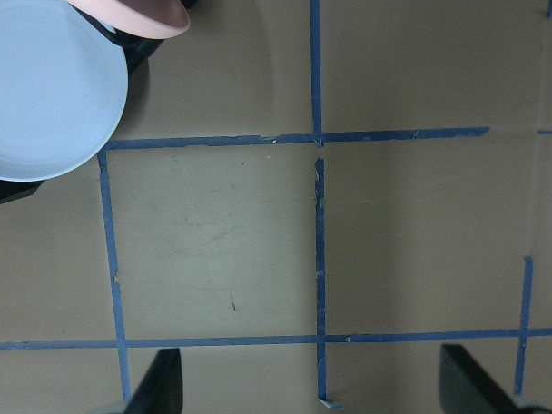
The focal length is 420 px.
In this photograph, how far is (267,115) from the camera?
0.453 metres

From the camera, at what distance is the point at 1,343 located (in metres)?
0.507

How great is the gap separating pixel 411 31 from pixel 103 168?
0.360m

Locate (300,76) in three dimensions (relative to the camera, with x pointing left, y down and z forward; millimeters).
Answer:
(-26, -138, 445)

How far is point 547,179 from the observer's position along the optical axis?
0.462 metres

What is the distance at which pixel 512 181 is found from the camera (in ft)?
1.520

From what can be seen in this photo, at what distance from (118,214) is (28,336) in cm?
19.2

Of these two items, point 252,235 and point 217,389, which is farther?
point 217,389

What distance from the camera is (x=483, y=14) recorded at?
431 millimetres

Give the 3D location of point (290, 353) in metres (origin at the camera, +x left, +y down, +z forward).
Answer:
(-0.018, 0.176, 0.507)

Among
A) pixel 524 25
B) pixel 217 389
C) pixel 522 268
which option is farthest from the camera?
pixel 217 389

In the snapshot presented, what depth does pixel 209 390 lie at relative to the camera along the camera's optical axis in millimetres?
518

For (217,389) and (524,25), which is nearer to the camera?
(524,25)

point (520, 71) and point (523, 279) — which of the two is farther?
point (523, 279)

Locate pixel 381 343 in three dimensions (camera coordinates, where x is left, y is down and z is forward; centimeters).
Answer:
(-12.6, 16.3, 50.4)

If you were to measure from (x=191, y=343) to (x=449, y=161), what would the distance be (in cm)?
36.5

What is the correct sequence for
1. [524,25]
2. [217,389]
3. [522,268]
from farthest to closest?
[217,389] > [522,268] > [524,25]

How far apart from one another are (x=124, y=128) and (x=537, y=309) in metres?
0.514

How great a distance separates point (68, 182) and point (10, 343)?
0.216 metres

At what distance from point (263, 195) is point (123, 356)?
26.2cm

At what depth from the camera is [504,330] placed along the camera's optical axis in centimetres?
49.9

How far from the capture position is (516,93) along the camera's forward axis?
0.445m

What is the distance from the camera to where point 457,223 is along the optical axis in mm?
474
